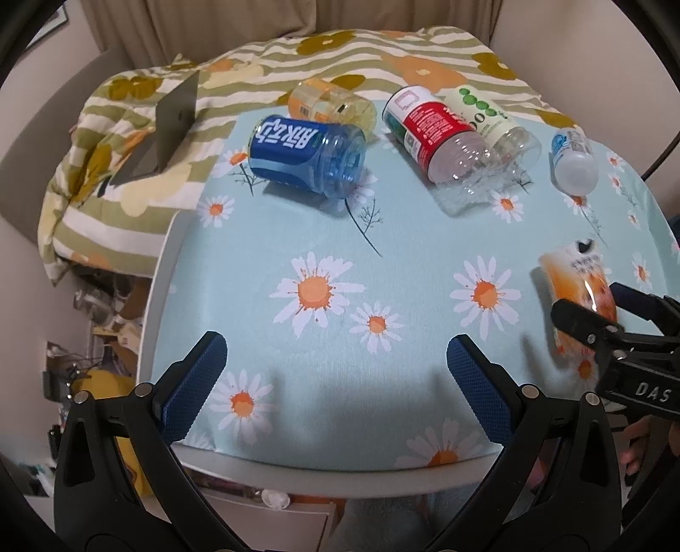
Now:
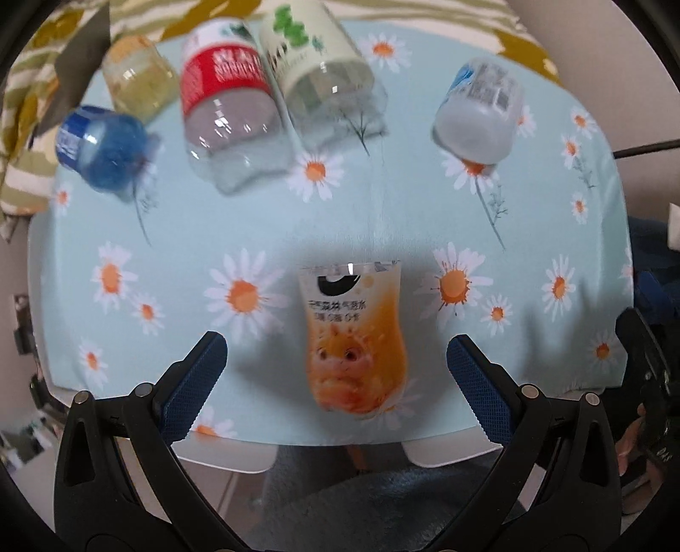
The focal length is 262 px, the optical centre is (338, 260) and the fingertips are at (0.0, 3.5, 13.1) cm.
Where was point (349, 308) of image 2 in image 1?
[595, 260]
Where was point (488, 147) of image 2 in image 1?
[587, 182]
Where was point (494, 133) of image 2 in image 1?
[590, 171]
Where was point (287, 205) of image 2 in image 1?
[498, 226]
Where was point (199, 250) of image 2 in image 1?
[439, 258]
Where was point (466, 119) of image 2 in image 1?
[576, 163]
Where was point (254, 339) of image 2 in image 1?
[499, 330]
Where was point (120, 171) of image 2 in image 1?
[337, 188]
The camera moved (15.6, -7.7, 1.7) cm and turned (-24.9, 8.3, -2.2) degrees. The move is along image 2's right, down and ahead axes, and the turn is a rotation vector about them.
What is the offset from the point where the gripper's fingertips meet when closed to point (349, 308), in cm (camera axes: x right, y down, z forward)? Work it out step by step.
Match in image 1: (595, 260)
Lens distortion: too large to triangulate
Depth: about 12.3 cm
Right of the camera = (x - centre x) * depth / focal length = (349 - 338) * 12.3 / 262 = 0.5 cm
Down from the camera = (y - centre y) * depth / focal length = (308 - 260) * 12.3 / 262 = 2.3 cm
Offset = (right, down, depth) - fingertips = (0.5, 2.3, 12.3) - (0.0, 3.5, 13.1) = (0.5, -1.2, -0.8) cm
Between the fingers? maybe
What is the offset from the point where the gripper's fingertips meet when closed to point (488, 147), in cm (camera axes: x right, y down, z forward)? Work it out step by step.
Match in image 1: (587, 182)
Lens distortion: too large to triangulate
Depth: about 15.0 cm
Right of the camera: about 10.6 cm
Down from the camera: about -8.0 cm
Offset = (right, down, depth) - fingertips = (10.6, -8.0, 15.0) - (0.0, 3.5, 13.1) = (10.6, -11.5, 1.9) cm
Between the fingers? no
